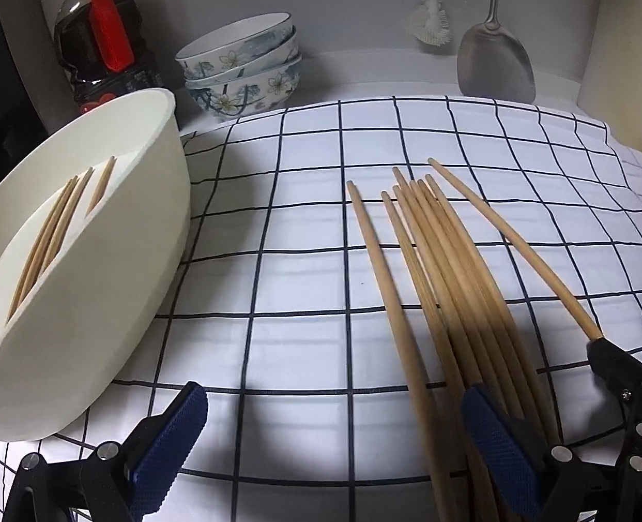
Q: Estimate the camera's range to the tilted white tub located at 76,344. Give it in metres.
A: 0.096m
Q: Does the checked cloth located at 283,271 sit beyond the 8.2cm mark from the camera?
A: yes
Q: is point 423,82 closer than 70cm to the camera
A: yes
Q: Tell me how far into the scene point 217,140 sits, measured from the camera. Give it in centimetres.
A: 25.1cm
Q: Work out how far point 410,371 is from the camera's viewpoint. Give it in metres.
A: 0.125m
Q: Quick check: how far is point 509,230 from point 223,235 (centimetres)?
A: 17.5cm
